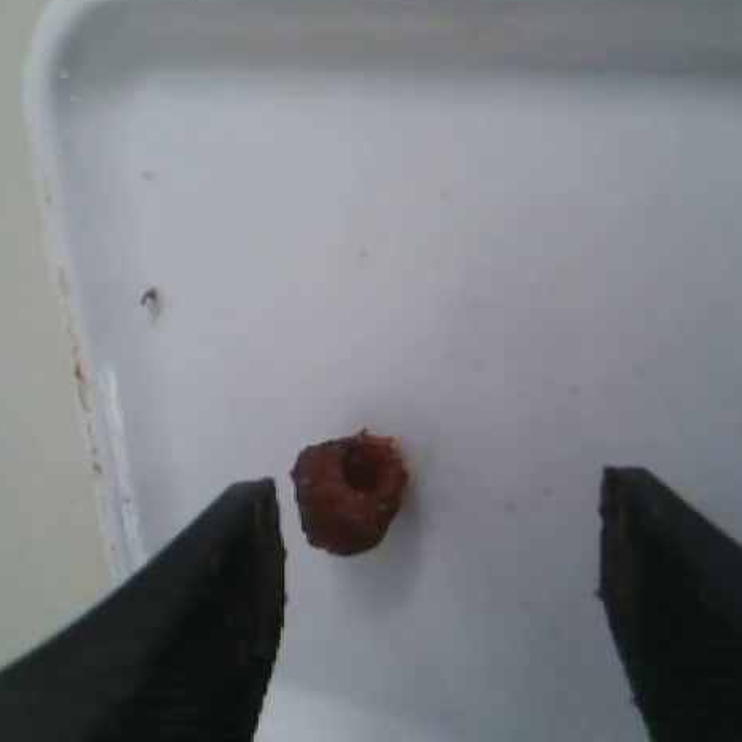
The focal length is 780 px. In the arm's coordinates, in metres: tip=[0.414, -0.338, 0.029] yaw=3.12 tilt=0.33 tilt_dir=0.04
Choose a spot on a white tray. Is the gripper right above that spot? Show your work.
White tray: pixel (588, 264)
Spot straight below the gripper: (503, 408)
Error right in the picture ≈ 0.014 m
Error up in the picture ≈ 0.032 m
Picture right, in the arm's axes = (cos(yaw), sin(yaw)) = (cos(3.12), sin(3.12)) = (-1.000, 0.022)
Picture up, in the arm's axes = (-sin(yaw), cos(yaw)) = (-0.022, -1.000)
Move = error right × picture right + error up × picture up = 0.014 × (-1.000, 0.022) + 0.032 × (-0.022, -1.000) = (-0.015, -0.032) m
Goal = tip + move = (0.414, -0.338) + (-0.015, -0.032) = (0.399, -0.370) m
Length of the move = √((-0.015)² + (-0.032)²) = 0.035 m
Lined up (within 0.02 m)? 0.035 ≥ 0.02, so no
